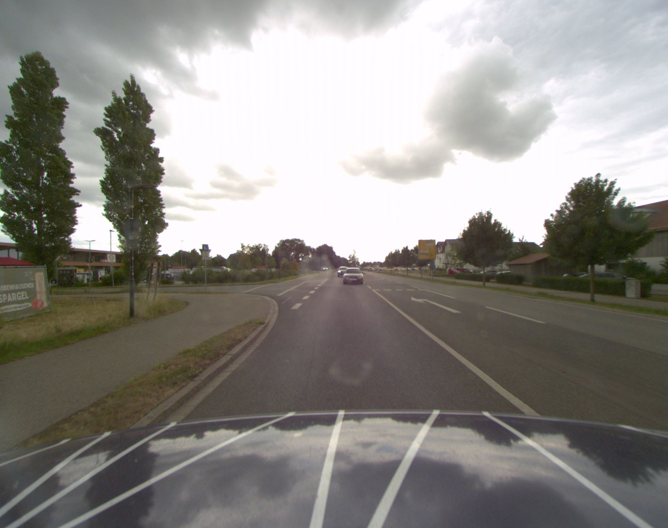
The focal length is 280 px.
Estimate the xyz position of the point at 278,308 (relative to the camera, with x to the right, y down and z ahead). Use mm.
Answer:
(-2309, 1867, 11745)

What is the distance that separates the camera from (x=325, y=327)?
305 inches

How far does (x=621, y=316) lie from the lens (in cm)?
844

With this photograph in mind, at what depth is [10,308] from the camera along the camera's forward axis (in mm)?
9625

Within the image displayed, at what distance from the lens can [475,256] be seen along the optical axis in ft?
87.2

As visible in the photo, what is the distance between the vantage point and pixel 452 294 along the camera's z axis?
49.2 ft

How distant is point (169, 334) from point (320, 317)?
4.28m

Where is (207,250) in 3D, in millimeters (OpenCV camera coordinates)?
(-8292, -892, 18828)

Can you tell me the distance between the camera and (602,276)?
20776 millimetres

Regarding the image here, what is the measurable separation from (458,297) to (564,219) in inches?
292

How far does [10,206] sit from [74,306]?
12833 mm

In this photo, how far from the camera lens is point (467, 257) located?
87.7ft

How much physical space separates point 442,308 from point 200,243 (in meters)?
15.4

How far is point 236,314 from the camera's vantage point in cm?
1028

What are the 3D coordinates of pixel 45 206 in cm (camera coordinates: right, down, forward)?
(-2043, -406, 2063)

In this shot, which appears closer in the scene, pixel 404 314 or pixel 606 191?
pixel 404 314

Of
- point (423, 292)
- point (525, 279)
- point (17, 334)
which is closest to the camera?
point (17, 334)

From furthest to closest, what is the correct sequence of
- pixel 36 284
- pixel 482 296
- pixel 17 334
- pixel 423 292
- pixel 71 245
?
pixel 71 245
pixel 423 292
pixel 482 296
pixel 36 284
pixel 17 334

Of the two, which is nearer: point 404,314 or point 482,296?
point 404,314

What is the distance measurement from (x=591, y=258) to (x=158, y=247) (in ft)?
89.1

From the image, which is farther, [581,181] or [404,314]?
[581,181]

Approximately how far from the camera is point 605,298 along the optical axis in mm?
17080

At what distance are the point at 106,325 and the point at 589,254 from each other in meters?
20.2
